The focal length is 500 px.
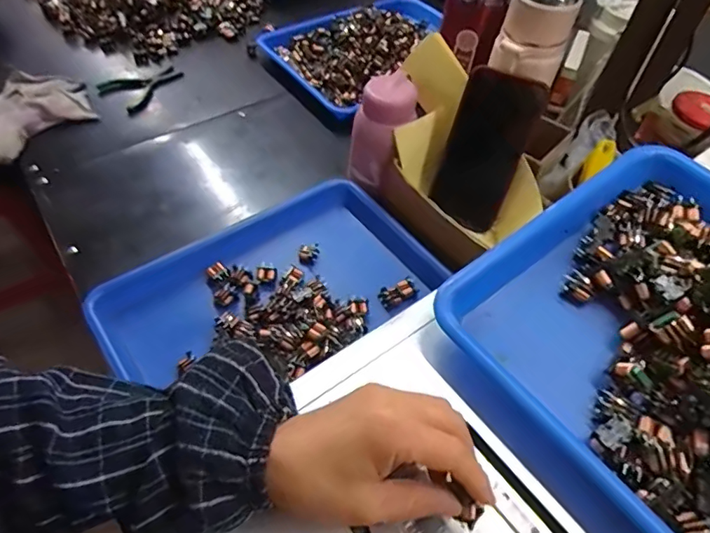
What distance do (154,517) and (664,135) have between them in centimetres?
67.6

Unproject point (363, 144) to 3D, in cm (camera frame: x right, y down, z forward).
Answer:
(0.9, -13.9, 57.1)

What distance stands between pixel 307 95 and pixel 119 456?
1.996 ft

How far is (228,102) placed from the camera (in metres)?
0.736

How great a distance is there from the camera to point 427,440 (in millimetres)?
237

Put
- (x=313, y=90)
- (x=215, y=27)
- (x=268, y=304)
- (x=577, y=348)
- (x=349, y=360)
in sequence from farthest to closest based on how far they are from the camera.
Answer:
(x=215, y=27) > (x=313, y=90) > (x=268, y=304) > (x=577, y=348) > (x=349, y=360)

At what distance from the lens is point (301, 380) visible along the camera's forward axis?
32.3cm

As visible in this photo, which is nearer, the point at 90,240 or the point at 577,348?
the point at 577,348

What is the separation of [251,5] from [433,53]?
514mm

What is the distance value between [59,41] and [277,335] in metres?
0.719

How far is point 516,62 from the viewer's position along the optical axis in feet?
1.668

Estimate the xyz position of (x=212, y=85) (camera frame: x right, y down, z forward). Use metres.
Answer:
(-0.222, -0.281, 0.765)

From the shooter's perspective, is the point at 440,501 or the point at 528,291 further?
the point at 528,291

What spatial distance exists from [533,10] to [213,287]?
0.414 m

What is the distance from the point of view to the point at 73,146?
666mm

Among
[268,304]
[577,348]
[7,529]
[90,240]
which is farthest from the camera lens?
[90,240]

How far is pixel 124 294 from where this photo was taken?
19.03 inches

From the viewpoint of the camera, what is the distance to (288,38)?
0.840 meters

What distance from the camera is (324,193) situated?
0.592m

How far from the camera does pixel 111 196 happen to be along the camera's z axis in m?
0.599

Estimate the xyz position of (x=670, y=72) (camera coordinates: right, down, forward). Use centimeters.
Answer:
(32.6, -20.1, 54.3)

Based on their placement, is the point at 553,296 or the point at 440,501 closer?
the point at 440,501

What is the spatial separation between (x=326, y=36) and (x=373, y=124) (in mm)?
345
